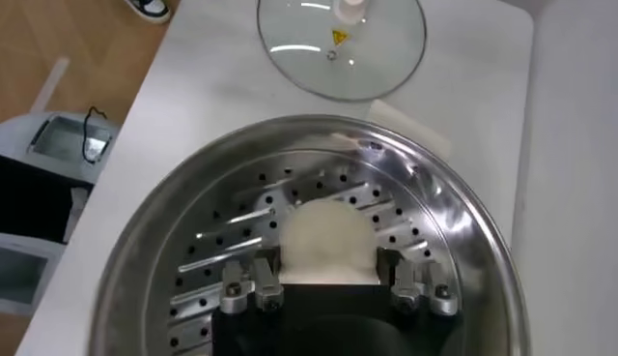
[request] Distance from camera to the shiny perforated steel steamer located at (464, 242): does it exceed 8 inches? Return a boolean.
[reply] true
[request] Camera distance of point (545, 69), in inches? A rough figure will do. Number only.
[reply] 20
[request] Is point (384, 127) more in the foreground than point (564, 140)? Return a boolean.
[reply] true
